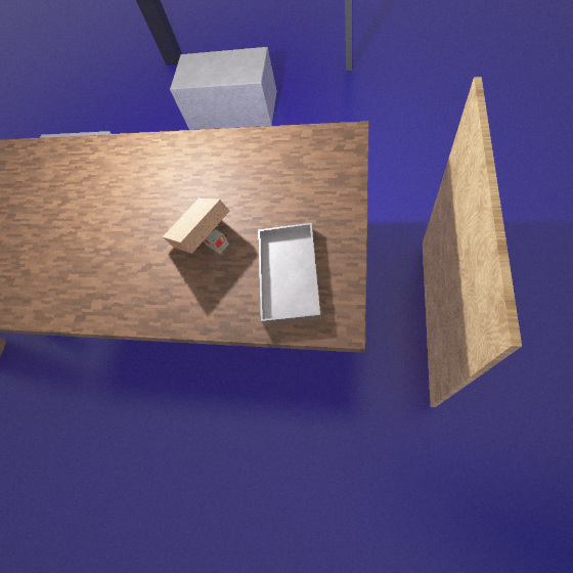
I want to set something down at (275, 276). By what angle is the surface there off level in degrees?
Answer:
0
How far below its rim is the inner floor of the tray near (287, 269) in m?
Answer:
0.028
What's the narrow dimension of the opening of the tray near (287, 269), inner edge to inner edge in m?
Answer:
0.148
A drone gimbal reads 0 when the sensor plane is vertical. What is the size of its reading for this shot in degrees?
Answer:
64
